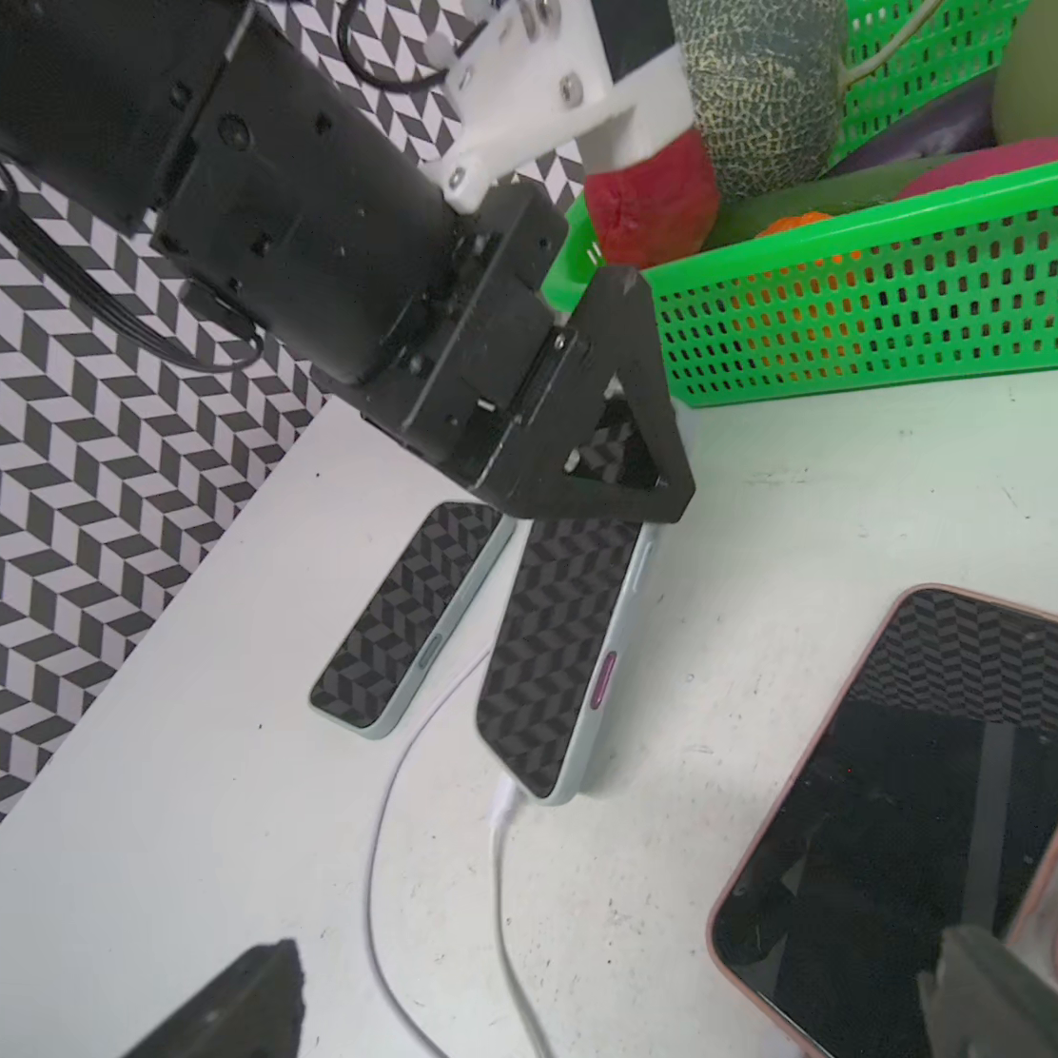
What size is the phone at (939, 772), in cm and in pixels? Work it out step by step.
Actual size ≈ 14.5 cm
Edges: (805, 1047), (1021, 607)
Size in pixels = √((1021 - 805)² + (1047 - 607)²) = 490 px
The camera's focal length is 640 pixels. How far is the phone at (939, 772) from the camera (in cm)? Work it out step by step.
Depth = focal length · actual size / size in pixels = 640 · 14.5 / 490 = 18.9 cm
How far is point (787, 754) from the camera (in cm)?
22.5
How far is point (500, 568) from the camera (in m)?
0.36
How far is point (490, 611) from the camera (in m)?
0.35
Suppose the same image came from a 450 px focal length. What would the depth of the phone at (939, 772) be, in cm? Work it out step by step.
Depth = focal length · actual size / size in pixels = 450 · 14.5 / 490 = 13.3 cm
